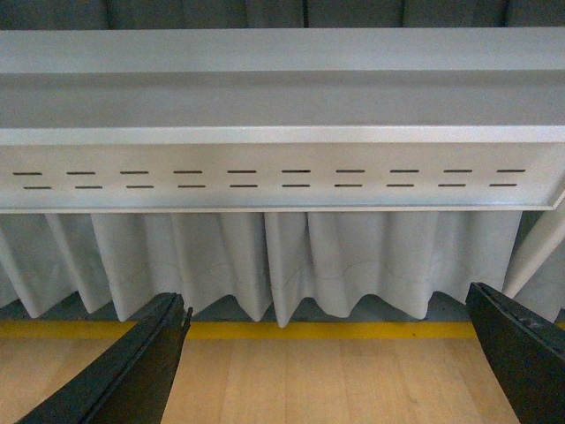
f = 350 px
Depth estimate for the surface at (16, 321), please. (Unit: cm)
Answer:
86.0 cm
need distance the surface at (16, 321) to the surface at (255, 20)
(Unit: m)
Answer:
0.893 m
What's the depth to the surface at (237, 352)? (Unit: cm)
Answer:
76.3 cm
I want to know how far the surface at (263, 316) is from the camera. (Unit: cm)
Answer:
84.0 cm
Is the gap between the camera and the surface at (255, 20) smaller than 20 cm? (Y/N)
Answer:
N
